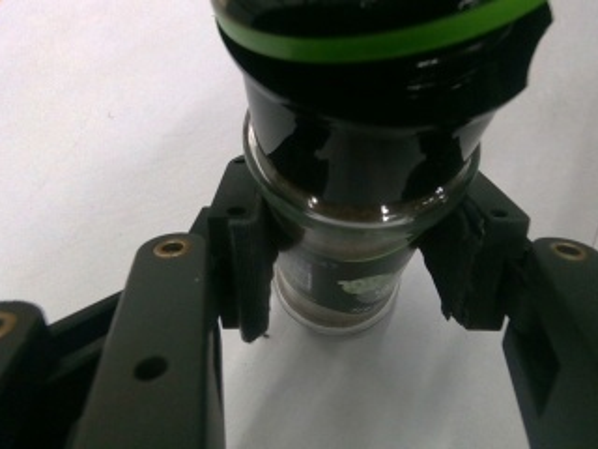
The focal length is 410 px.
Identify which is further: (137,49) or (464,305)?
(137,49)

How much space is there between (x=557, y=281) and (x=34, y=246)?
0.535ft

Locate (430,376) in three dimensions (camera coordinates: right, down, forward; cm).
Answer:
(4.1, 4.8, 12.4)

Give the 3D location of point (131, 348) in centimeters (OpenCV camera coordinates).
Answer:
(-1.7, 1.3, 4.2)

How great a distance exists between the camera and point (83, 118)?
17.9 cm

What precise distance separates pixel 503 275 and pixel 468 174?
0.017 meters

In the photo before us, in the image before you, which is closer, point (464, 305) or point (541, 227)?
point (464, 305)

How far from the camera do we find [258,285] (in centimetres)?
7.0

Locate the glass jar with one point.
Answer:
[350, 232]

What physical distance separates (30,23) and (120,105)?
78 mm

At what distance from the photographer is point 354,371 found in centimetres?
12.6

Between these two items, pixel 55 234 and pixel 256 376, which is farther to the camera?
pixel 55 234

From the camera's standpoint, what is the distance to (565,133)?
0.169 metres

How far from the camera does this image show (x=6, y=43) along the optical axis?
20.2cm

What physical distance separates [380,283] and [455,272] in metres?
0.019

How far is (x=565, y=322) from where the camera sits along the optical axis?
4.7 centimetres

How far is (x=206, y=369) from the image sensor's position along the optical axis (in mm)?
41

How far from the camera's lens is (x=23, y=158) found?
0.169 meters
